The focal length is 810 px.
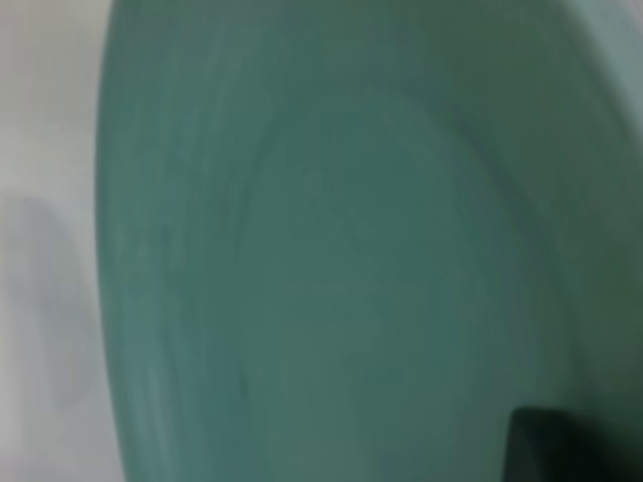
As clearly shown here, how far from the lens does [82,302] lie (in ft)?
1.100

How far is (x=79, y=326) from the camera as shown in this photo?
13.08 inches

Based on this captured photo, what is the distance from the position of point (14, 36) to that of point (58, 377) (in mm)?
149

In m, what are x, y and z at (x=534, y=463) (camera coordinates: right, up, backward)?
(0.028, -0.029, -0.108)

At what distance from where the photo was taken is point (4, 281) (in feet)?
1.054

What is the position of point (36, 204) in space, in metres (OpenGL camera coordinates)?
(-0.119, 0.015, -0.336)

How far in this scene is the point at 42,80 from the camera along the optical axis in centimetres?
35.2

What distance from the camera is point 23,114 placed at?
13.54 inches

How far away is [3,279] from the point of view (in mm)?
321

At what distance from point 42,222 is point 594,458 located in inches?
10.85

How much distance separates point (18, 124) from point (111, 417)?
0.130 m

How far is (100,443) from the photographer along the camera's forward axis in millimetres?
325

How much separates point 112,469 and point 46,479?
0.027m

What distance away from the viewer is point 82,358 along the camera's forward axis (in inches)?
12.97
